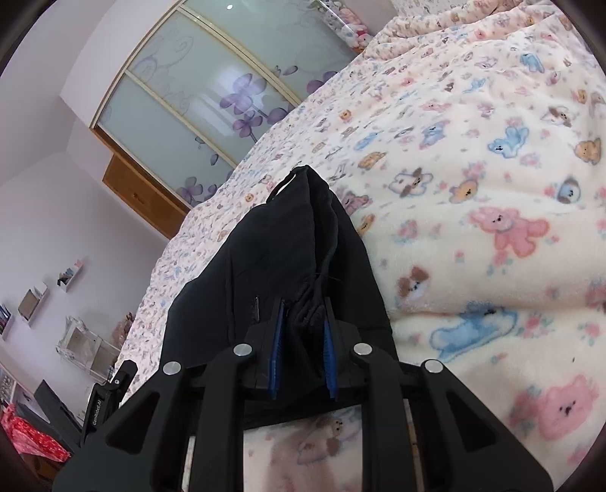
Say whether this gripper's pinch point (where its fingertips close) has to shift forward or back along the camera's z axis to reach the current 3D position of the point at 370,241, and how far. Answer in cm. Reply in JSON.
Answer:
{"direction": "forward", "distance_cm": 4.6}

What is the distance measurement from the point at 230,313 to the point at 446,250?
0.594 feet

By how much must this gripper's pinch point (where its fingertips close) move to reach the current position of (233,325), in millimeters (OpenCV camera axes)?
(-62, 33, 62)

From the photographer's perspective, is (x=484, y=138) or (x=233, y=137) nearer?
(x=484, y=138)

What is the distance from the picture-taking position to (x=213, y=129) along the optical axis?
1.892 m

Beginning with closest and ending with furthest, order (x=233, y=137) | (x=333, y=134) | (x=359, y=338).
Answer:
(x=359, y=338) < (x=333, y=134) < (x=233, y=137)

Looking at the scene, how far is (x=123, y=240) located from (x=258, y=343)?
11.166ft

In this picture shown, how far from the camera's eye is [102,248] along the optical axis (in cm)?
213.1

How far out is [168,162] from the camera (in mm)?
2030

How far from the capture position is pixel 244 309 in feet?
0.626

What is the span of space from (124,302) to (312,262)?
2.897m

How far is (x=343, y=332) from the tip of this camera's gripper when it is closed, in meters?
0.042

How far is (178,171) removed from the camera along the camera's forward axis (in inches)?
82.76

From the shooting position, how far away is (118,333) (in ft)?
5.489

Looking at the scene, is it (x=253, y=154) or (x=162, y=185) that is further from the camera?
(x=162, y=185)

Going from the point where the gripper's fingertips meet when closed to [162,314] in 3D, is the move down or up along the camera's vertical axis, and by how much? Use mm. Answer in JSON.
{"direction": "down", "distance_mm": 166}

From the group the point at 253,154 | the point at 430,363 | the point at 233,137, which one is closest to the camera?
the point at 430,363

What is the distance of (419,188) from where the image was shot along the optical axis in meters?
0.167

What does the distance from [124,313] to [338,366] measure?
2880mm

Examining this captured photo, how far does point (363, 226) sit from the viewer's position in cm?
19.6

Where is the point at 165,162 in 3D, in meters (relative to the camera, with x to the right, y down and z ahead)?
(-1.438, -0.872, 2.028)

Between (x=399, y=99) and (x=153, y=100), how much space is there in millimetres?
2397

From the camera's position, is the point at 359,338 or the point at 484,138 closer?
the point at 359,338

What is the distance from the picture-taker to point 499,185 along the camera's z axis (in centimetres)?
10.8

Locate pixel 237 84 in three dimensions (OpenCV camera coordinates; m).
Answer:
(-0.587, -1.447, 1.659)

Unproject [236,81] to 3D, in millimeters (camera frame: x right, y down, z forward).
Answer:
(-593, -1465, 1643)

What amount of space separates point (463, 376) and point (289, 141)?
29.01 inches
